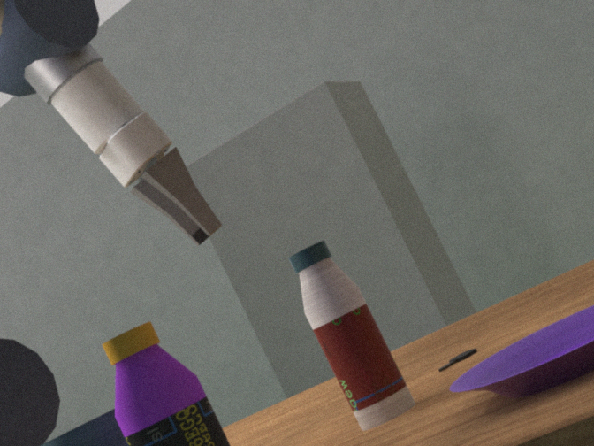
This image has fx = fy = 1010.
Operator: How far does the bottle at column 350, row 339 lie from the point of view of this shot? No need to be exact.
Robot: 715 millimetres.
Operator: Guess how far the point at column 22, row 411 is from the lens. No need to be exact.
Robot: 814 millimetres.
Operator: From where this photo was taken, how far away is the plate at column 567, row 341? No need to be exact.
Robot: 616 millimetres.
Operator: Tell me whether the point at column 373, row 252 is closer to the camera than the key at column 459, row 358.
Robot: No.
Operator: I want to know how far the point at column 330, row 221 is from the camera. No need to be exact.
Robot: 2520 millimetres.
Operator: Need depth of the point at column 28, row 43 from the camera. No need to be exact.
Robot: 1032 millimetres.
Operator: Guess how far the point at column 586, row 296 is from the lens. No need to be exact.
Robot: 859 millimetres.
